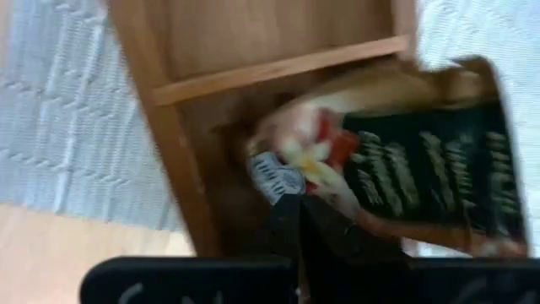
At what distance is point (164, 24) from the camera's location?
0.10 metres

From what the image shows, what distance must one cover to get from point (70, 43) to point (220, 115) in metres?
0.05

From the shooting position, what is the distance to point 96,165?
0.334 feet

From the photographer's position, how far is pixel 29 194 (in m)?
0.10

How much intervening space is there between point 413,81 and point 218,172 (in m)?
0.08

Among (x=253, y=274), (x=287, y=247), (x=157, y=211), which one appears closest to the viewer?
(x=253, y=274)

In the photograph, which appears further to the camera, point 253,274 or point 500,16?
point 500,16

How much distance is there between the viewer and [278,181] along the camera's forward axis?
0.10 m

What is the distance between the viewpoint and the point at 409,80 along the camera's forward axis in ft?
0.27

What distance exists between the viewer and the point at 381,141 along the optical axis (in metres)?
0.09

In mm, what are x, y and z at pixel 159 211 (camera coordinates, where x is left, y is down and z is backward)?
(47, 24, -115)

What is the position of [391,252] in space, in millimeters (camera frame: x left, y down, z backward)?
(-27, 22, -61)

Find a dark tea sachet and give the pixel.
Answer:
[423, 182]

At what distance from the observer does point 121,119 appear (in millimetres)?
100

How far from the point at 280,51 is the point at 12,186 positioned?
0.358 ft

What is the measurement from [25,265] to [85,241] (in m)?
0.02

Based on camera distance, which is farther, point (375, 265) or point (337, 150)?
point (337, 150)

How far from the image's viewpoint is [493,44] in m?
0.15
